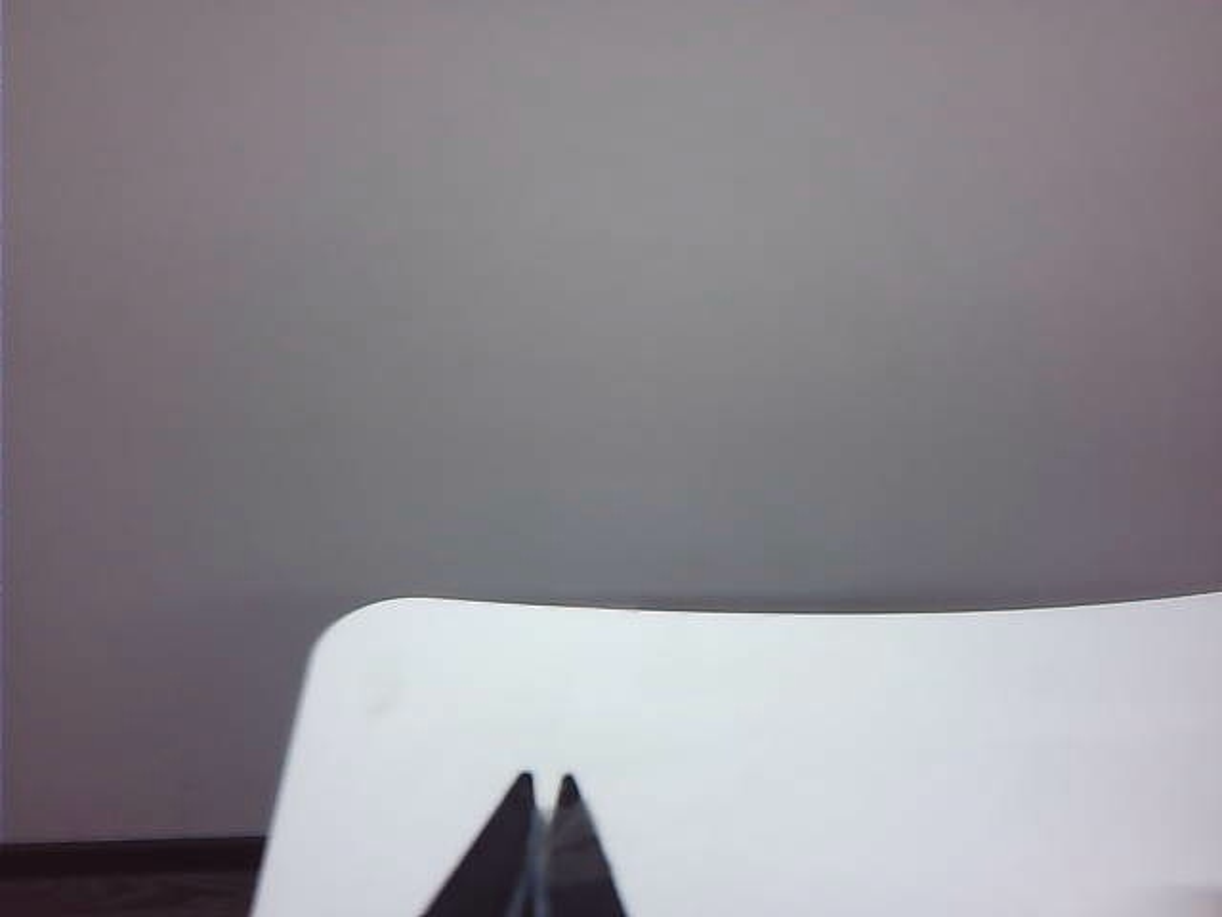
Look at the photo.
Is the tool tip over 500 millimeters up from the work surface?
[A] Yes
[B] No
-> [B] No
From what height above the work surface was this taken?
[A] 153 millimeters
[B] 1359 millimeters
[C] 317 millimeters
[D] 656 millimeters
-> [C] 317 millimeters
